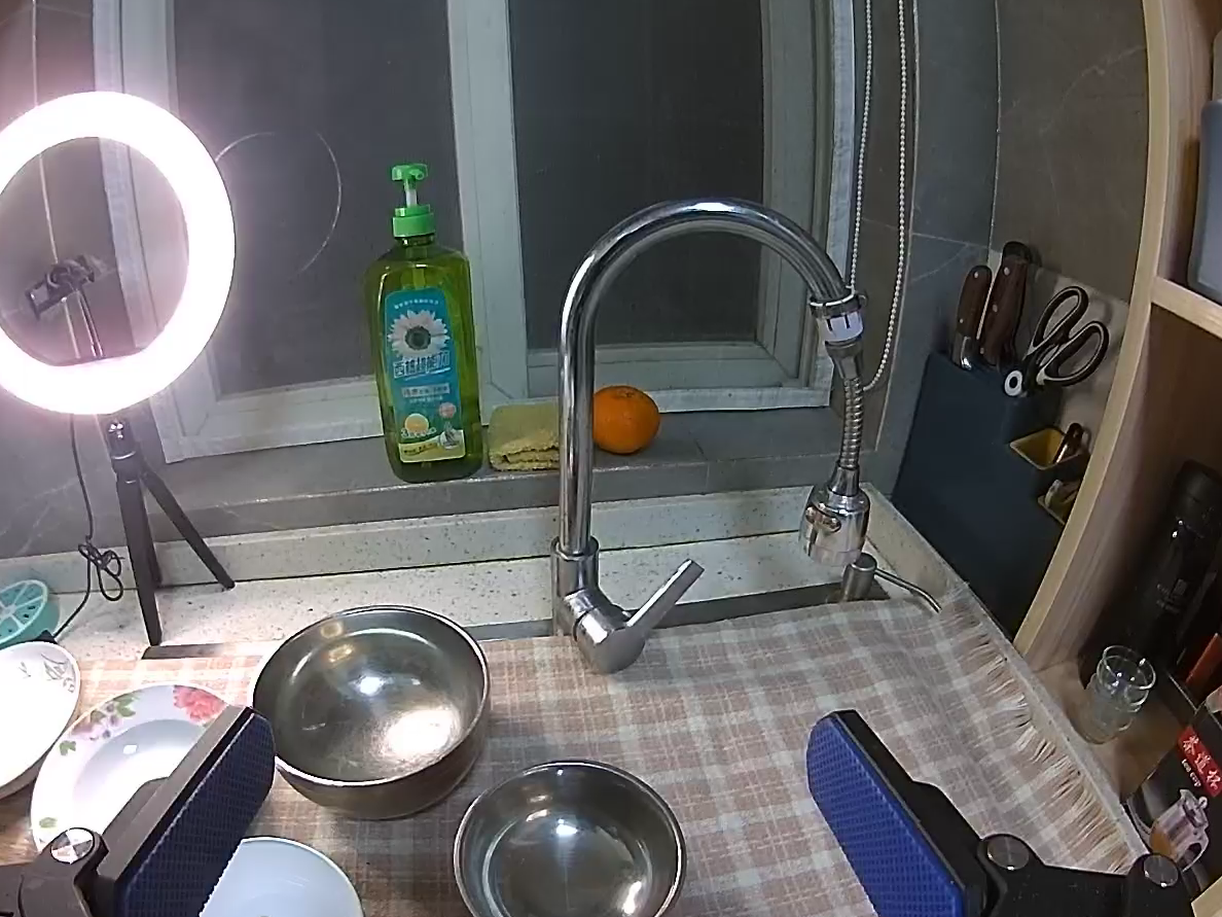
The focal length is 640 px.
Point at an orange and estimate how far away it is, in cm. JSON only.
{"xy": [626, 419], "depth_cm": 59.1}
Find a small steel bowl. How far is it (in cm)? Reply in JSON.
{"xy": [571, 856], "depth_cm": 30.5}
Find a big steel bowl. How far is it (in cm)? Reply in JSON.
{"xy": [370, 703], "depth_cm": 38.9}
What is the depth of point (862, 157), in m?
0.526
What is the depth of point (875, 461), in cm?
62.4
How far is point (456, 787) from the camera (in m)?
0.369
